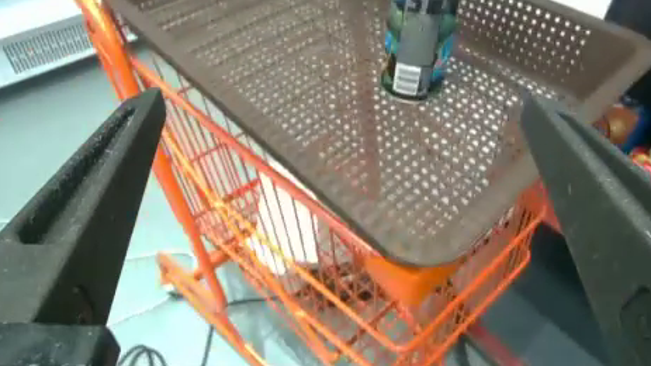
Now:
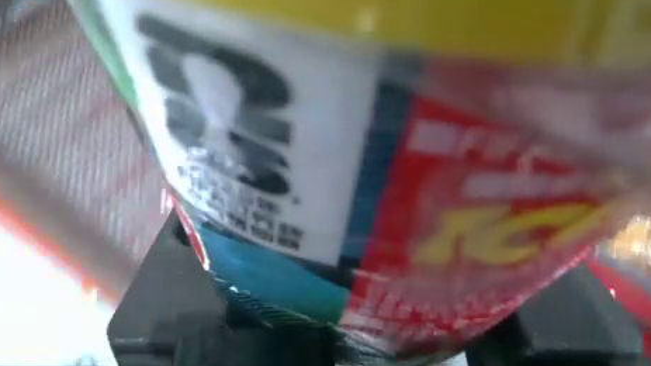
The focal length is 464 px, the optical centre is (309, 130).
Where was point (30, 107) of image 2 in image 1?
[180, 28]
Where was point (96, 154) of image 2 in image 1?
[224, 61]
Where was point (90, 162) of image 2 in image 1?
[219, 66]
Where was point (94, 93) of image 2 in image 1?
[231, 25]
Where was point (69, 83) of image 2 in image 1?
[213, 16]
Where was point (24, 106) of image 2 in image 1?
[176, 27]
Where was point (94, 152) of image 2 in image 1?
[223, 60]
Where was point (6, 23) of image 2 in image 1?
out of view
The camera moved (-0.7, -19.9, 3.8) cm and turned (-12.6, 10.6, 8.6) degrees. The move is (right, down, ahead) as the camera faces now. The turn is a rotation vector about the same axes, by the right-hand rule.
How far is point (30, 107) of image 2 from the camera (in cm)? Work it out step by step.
In image 1: (180, 28)
Lens distortion: small
Corrected for the turn = (180, 28) rotated by (12.6, -10.6, -8.6) degrees = (42, -68)
Disparity in y = -68 - 107 = -175 px
Pixels from centre = -68 - 130 = -198 px
Depth = (focal length * move down - pixels from centre * move ahead) / disparity = (464 * (-19.9) - (-198) * 3.8) / (-175) = (-9233.6 - (-752.4)) / (-175) = -8481.2 / (-175) = 48.5 cm
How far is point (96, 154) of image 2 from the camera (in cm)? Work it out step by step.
In image 1: (224, 61)
Lens distortion: small
Corrected for the turn = (224, 61) rotated by (12.6, -10.6, -8.6) degrees = (104, -33)
Disparity in y = -33 - 154 = -187 px
Pixels from centre = -33 - 130 = -163 px
Depth = (focal length * move down - pixels from centre * move ahead) / disparity = (464 * (-19.9) - (-163) * 3.8) / (-187) = (-9233.6 - (-619.4)) / (-187) = -8614.2 / (-187) = 46.1 cm
